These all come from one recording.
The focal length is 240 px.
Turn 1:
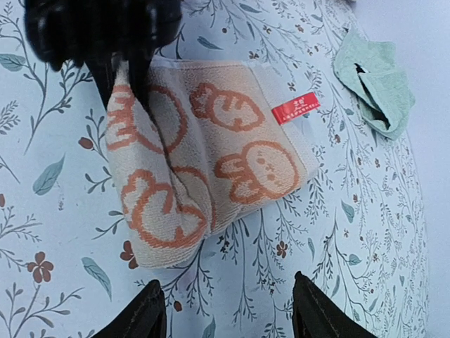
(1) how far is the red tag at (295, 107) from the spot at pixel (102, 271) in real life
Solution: Roughly 19.2 centimeters.
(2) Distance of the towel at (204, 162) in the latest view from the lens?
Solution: The depth is 16.1 centimeters.
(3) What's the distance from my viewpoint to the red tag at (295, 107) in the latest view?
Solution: Roughly 19.6 centimeters from the viewpoint.
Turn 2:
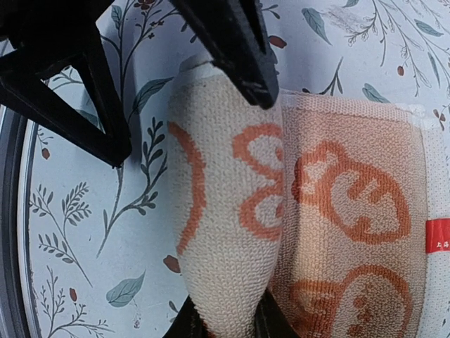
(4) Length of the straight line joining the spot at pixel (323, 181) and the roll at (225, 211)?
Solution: About 5.5 centimeters, straight-line.
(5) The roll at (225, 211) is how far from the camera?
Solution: Somewhere near 6.8 centimeters.
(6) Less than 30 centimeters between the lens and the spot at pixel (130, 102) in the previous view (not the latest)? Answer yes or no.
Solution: yes
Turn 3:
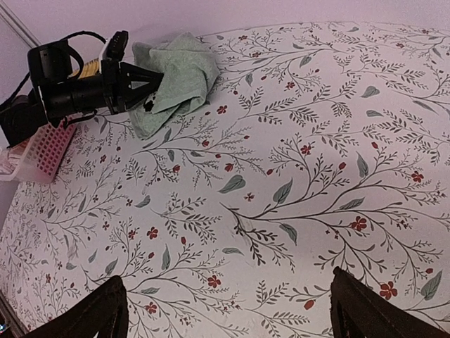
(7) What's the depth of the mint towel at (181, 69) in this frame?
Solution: About 36.9 centimeters from the camera.
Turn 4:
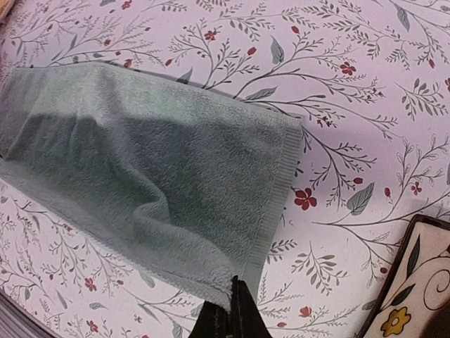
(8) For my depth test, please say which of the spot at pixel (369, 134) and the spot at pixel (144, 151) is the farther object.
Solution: Probably the spot at pixel (144, 151).
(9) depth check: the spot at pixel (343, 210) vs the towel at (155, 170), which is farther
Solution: I'd go with the towel at (155, 170).
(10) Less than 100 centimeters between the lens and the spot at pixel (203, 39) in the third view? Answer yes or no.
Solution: yes
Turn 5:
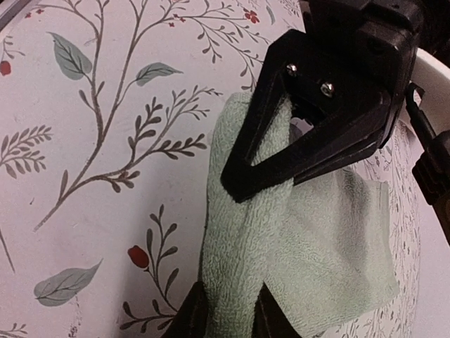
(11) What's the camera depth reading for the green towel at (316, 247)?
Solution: The green towel at (316, 247) sits about 14.6 centimeters away.
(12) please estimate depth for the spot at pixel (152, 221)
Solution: Roughly 9.8 centimeters.
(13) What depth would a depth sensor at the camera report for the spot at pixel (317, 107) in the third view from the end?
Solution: Estimated at 29.5 centimeters.
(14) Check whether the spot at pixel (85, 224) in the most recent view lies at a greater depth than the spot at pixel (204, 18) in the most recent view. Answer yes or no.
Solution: no
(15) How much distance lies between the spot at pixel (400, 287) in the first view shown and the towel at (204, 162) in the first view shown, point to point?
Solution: They're about 41.1 centimeters apart.
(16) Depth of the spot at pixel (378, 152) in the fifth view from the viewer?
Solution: I'd estimate 30.1 centimeters.
